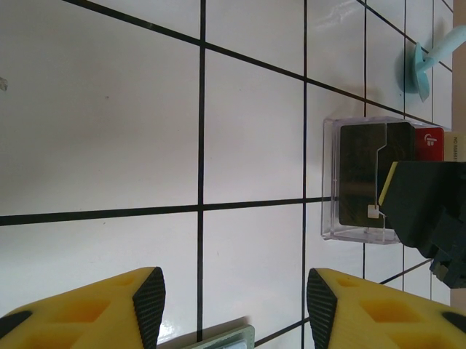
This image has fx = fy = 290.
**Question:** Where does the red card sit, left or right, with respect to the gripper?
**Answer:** right

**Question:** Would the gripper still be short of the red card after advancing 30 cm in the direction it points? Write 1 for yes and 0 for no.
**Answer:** 0

